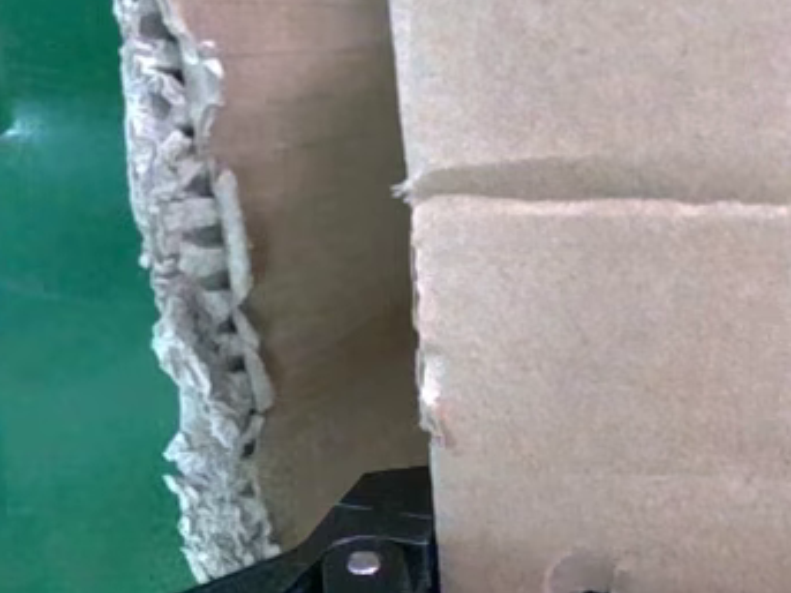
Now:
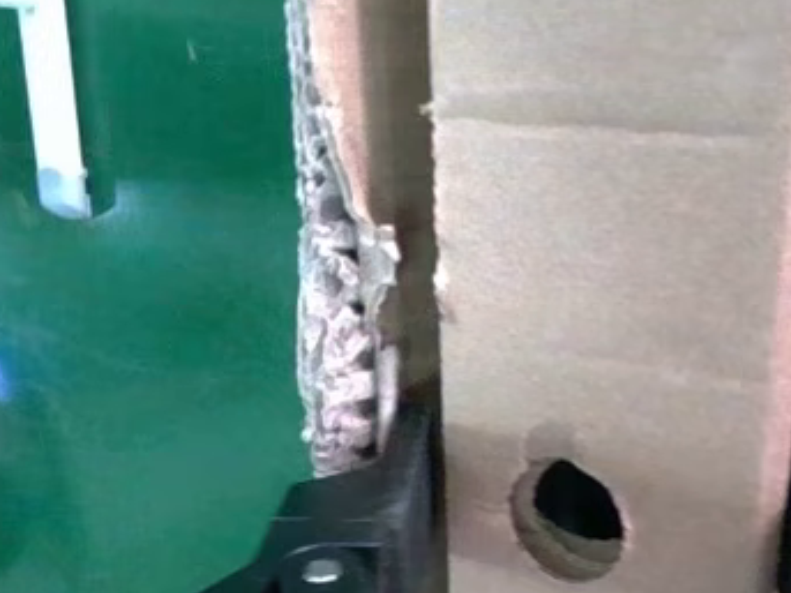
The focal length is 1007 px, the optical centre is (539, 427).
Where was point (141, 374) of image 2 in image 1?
[51, 303]
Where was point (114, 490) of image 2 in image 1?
[30, 423]
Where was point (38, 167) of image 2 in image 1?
out of view
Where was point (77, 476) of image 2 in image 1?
out of view
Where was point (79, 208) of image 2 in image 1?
out of view
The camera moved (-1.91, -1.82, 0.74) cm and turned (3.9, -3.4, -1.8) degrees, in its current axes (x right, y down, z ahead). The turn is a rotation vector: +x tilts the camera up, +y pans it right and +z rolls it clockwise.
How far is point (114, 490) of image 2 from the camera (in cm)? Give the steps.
Same point in image 1: (30, 423)
Lens distortion: small
Without the rotation = (30, 423) rotated by (-3.9, 3.4, 1.8) degrees = (102, 476)
Disparity in y = 476 - 490 = -14 px
Pixels from centre = 476 - 427 = 49 px
Depth = (focal length * move down - pixels from centre * move ahead) / disparity = (1007 * (-1.82) - 49 * 0.74) / (-14) = (-1832.74 - 36.26) / (-14) = -1869 / (-14) = 133.5 cm
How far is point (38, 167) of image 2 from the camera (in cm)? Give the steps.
Same point in image 1: out of view, so can't triangulate
Estimated depth: about 117.2 cm
